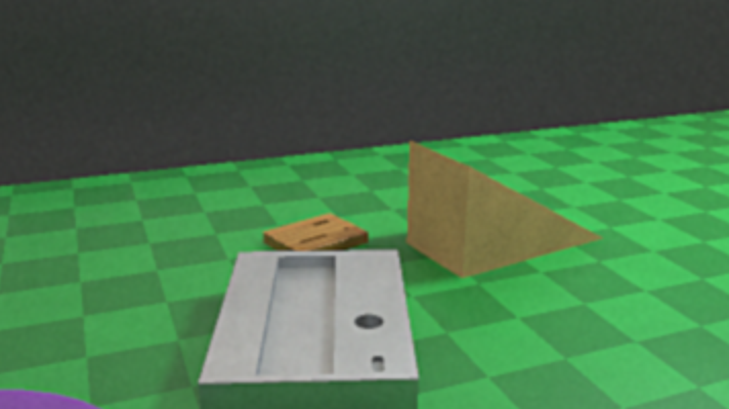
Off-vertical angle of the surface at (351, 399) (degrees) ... 0 degrees
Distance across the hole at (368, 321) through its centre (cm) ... 1.8 centimeters
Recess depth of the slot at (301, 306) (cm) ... 0.9 centimeters
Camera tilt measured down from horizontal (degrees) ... 21 degrees
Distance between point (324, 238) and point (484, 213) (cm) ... 13.5 centimeters
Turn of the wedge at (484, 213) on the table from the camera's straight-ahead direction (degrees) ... 60 degrees
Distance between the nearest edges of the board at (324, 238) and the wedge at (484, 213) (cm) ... 3.2 centimeters
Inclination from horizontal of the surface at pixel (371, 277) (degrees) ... 0 degrees
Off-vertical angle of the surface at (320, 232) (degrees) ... 89 degrees
